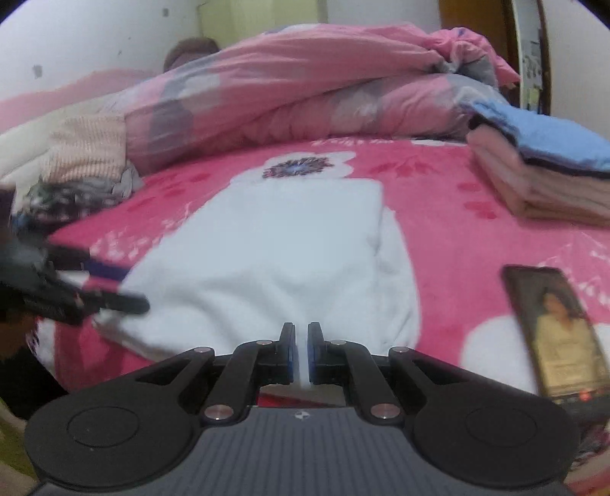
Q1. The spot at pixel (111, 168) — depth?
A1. Roughly 58.7 cm.

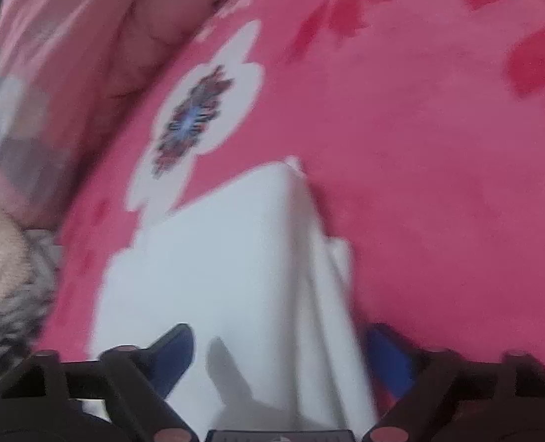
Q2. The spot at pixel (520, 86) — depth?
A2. Roughly 12.1 cm.

